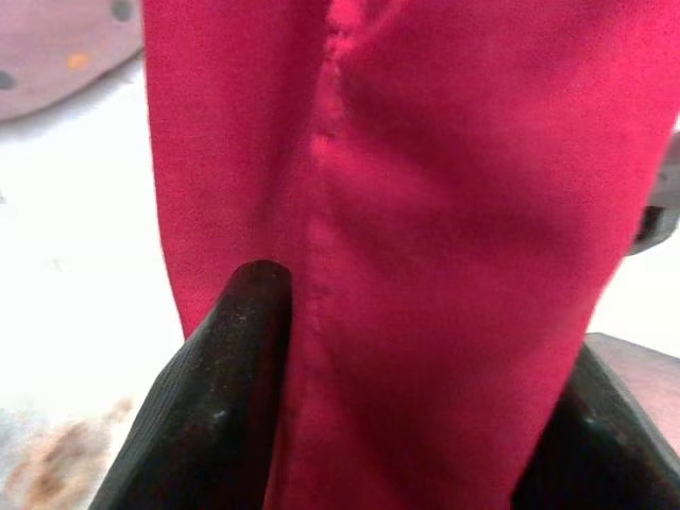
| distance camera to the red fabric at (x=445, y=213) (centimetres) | 5.9 |
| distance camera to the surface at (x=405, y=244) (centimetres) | 6.1 |
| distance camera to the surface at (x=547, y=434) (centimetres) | 5.7 |
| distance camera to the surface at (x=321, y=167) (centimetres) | 6.5 |
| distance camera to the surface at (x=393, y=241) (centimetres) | 6.1 |
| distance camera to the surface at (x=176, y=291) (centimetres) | 10.7 |
